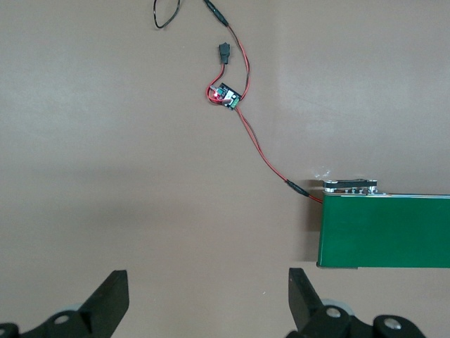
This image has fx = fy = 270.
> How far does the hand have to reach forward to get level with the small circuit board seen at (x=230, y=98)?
16.0 inches
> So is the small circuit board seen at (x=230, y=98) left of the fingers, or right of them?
right
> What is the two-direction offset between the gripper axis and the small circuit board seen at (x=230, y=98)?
0.6 inches right; 7.0 inches up
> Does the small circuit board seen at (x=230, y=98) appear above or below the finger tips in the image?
above
